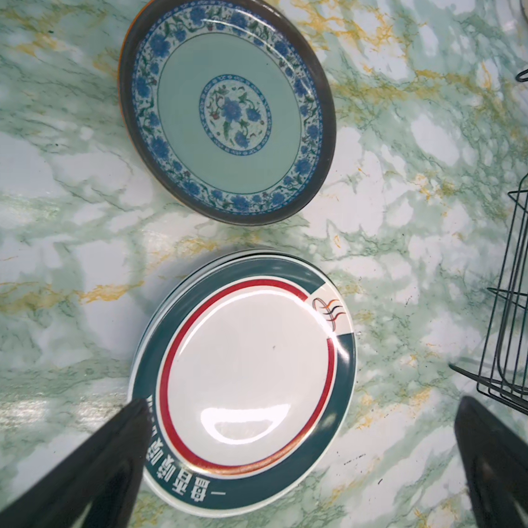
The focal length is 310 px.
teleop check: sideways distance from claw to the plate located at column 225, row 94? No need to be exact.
left by 5 cm
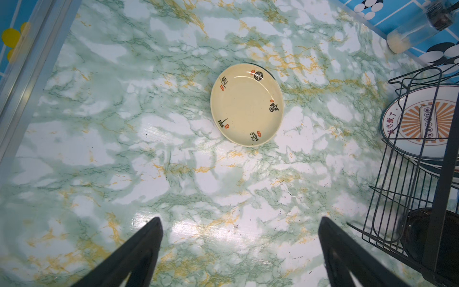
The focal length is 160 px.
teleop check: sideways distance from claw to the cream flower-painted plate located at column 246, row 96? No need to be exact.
right by 2 cm
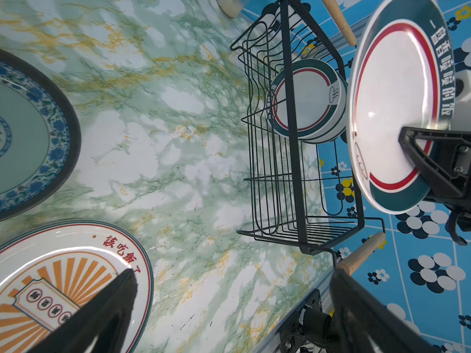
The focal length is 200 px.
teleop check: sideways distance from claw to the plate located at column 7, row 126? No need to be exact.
left by 21 cm
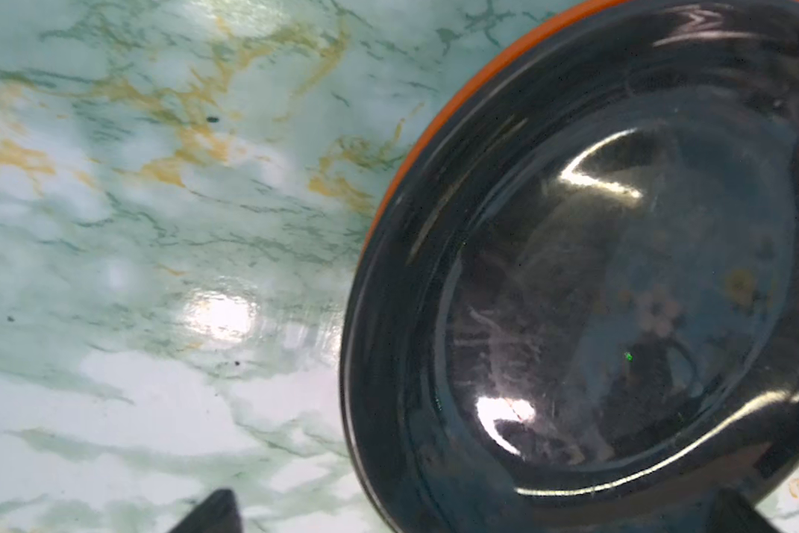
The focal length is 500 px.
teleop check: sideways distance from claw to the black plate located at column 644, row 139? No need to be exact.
right by 4 cm
